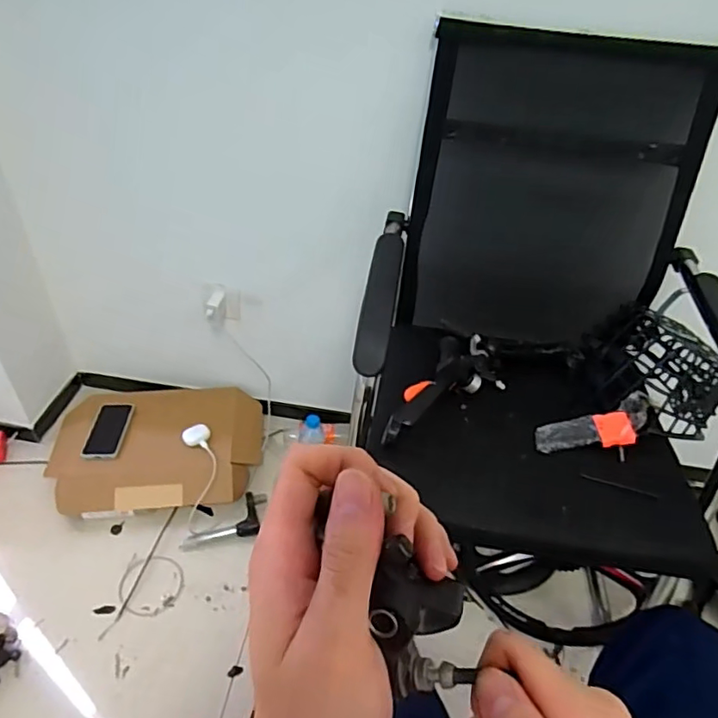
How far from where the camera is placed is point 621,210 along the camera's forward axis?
3.119ft

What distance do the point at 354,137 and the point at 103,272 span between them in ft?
2.184

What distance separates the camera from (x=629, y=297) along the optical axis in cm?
100.3

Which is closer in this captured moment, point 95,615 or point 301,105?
point 95,615

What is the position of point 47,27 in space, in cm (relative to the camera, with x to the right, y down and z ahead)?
(-60.3, -64.1, 107.8)

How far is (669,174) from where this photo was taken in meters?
0.896

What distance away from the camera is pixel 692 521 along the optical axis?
0.776 meters

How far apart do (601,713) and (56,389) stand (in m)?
1.495

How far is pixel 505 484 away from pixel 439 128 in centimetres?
56.8

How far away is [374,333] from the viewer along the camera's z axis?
28.90 inches

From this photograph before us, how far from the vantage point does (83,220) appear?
1246 mm

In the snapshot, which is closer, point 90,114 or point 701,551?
point 701,551

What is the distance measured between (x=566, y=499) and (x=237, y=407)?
2.697 ft

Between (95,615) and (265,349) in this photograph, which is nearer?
(95,615)

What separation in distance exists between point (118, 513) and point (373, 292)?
31.34 inches

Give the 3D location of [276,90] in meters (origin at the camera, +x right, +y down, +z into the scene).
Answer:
(-0.176, -0.575, 1.193)

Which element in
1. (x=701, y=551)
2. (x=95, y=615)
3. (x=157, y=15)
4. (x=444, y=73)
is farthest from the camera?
(x=157, y=15)

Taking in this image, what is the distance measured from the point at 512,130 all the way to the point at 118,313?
0.999 m

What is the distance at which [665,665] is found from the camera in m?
0.560

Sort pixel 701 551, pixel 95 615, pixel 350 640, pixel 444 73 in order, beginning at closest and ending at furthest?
pixel 350 640 → pixel 701 551 → pixel 444 73 → pixel 95 615

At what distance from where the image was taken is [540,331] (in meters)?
1.068

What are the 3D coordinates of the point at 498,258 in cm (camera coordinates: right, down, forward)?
(25.6, -18.4, 102.3)

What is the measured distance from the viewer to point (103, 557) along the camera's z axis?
44.29 inches
